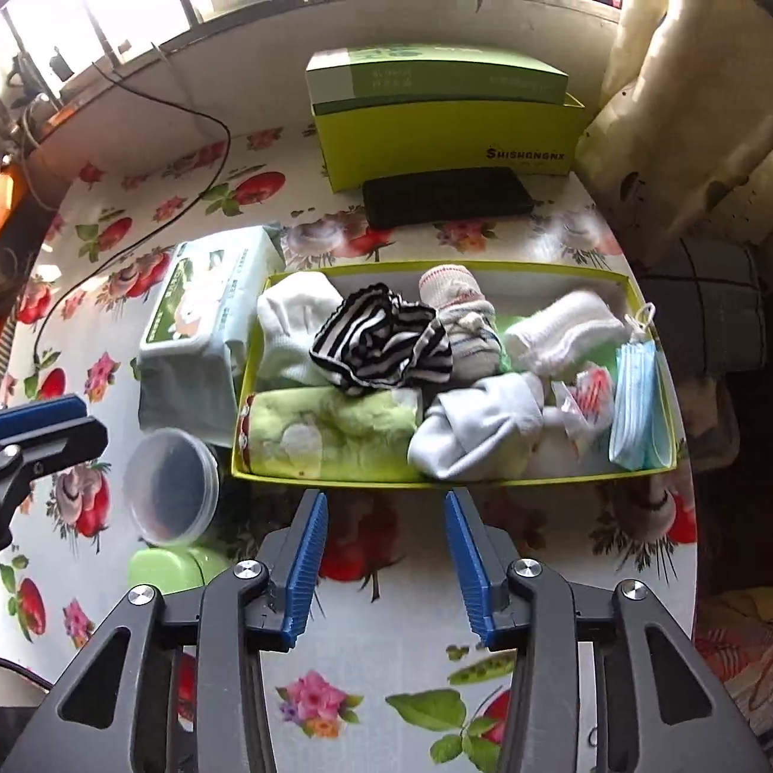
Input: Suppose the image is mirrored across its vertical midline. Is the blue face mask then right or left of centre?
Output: left
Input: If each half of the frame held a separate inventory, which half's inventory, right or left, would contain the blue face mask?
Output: right
